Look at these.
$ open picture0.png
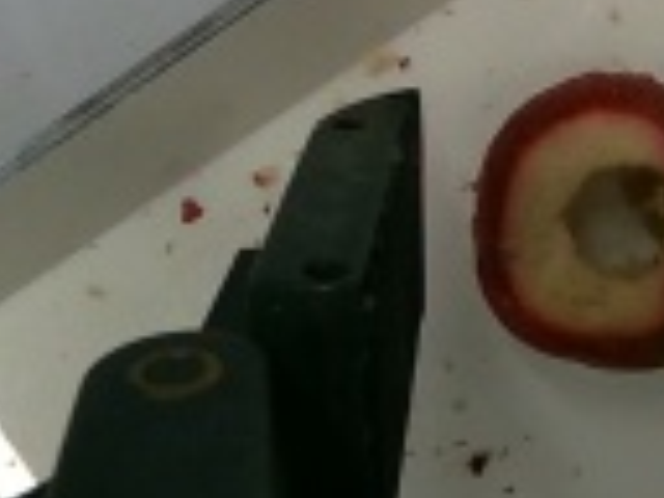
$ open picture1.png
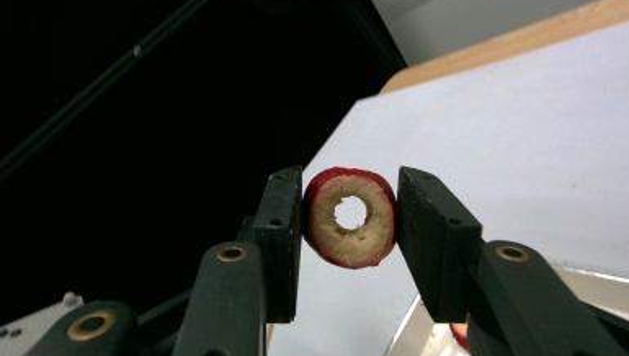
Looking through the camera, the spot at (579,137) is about 9.3 inches away.
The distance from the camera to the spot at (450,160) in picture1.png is 12.5 inches.
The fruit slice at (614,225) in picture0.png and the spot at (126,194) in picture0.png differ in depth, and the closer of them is the fruit slice at (614,225) in picture0.png.
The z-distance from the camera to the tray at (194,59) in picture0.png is 4.6 inches.
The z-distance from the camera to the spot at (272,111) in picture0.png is 5.1 inches.
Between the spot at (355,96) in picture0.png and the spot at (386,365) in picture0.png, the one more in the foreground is the spot at (386,365) in picture0.png.
